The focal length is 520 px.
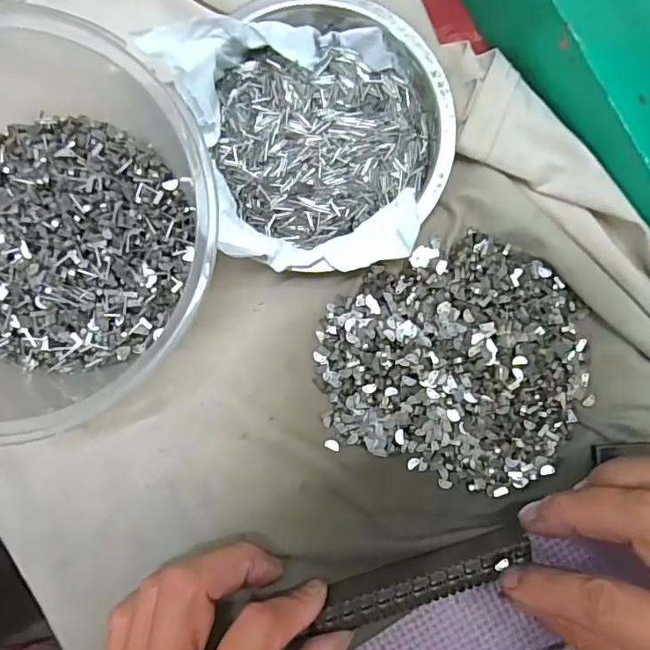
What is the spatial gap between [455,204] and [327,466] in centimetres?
13.3

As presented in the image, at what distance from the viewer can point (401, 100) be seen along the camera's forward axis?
244 millimetres

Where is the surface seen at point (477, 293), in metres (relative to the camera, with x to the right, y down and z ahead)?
(0.069, -0.014, 0.233)

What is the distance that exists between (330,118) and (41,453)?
0.201m

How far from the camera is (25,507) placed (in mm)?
240

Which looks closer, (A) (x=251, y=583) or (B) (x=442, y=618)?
(A) (x=251, y=583)

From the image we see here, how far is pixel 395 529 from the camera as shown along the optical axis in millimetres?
234

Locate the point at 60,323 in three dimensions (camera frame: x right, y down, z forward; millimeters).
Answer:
(-110, -1, 217)

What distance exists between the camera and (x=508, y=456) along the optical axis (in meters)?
0.238

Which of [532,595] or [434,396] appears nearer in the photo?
[532,595]

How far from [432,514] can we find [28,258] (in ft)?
0.666

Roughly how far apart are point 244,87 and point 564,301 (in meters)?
0.180

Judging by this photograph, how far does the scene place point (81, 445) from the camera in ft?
0.764

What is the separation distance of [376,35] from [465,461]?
196 millimetres

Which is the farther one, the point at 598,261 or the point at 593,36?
the point at 598,261

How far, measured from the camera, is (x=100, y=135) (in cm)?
21.6

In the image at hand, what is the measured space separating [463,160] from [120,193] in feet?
0.499

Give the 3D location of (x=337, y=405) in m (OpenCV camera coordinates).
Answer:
(0.006, 0.037, 0.237)

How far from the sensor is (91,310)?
219 millimetres

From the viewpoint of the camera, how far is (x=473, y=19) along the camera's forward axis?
0.847 feet

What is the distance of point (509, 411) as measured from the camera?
234mm
